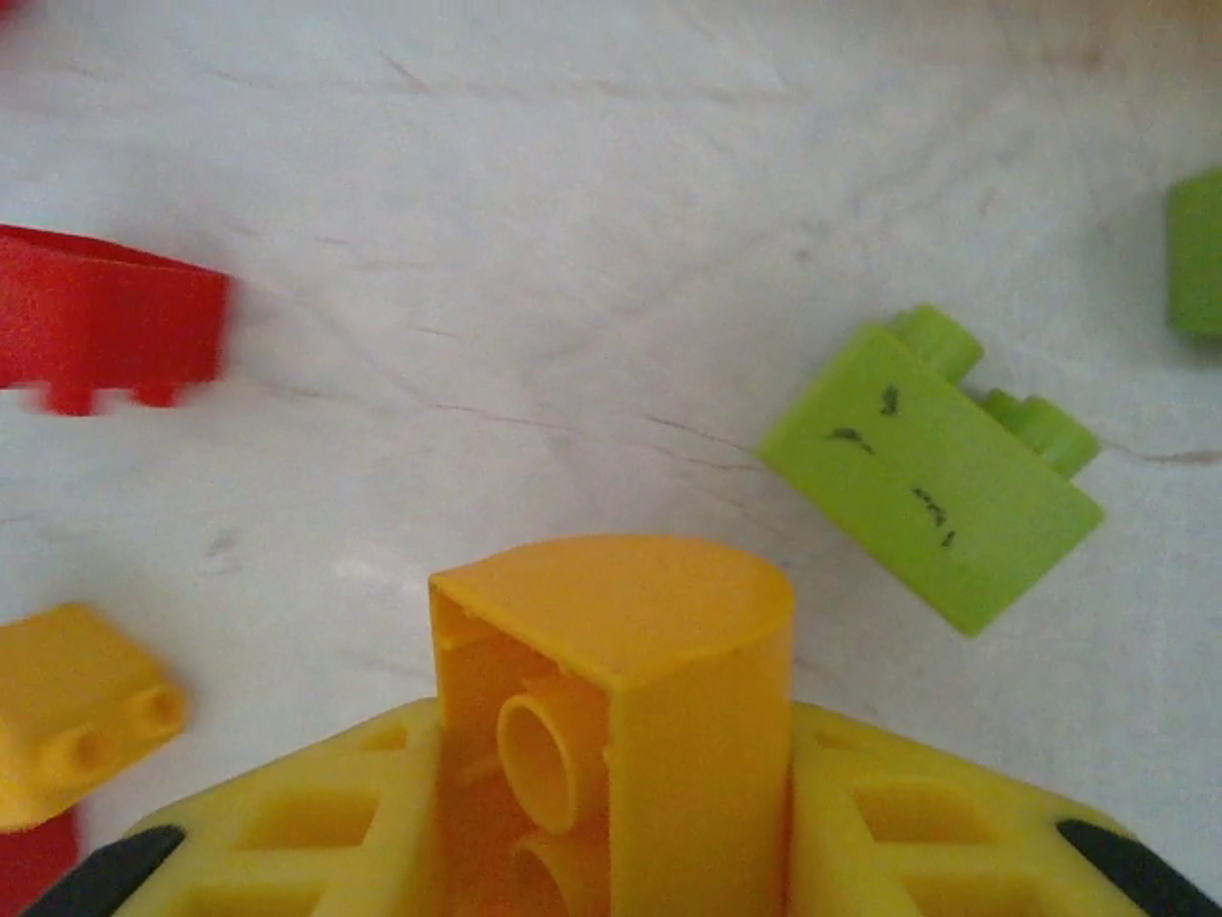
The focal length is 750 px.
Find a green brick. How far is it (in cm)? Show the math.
Location: (948, 482)
Edge pixels: (831, 364), (1057, 560)
Apparent span = sqrt((1057 - 831)^2 + (560 - 364)^2) = 299 px
True span: about 3.1 cm
Depth = focal length * true span / apparent span = 750 * 3.1 / 299 = 7.8 cm
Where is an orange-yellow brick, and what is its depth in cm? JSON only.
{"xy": [90, 702], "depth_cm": 13.2}
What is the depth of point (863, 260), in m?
0.106
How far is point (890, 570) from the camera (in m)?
0.082
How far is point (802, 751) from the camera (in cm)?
7.6
